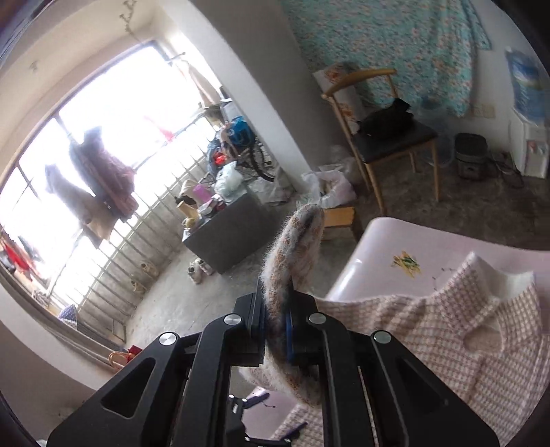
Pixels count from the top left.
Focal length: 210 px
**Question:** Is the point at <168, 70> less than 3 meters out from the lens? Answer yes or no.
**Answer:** Yes

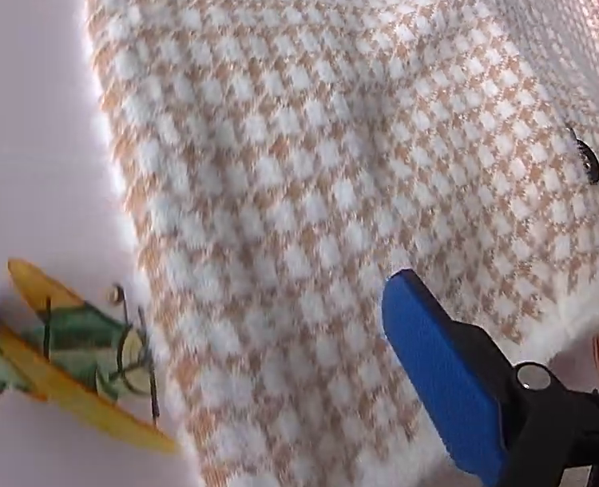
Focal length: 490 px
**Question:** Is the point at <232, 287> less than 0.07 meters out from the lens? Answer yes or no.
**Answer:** No

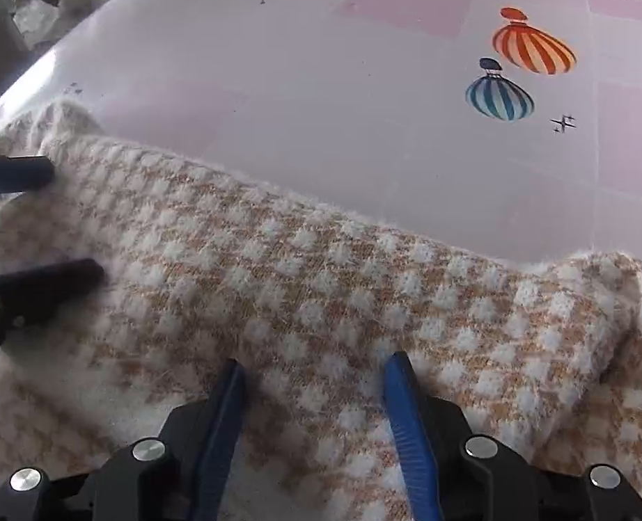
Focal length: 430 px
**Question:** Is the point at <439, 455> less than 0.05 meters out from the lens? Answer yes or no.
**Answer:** No

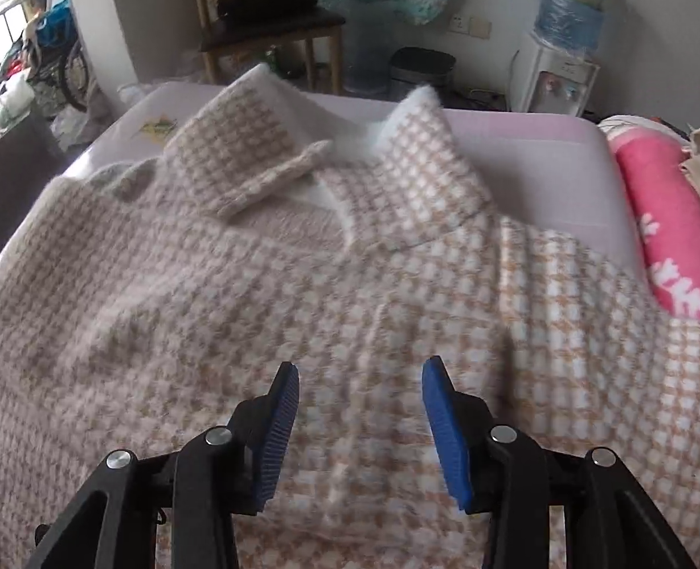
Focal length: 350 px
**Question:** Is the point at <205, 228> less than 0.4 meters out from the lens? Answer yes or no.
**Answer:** Yes

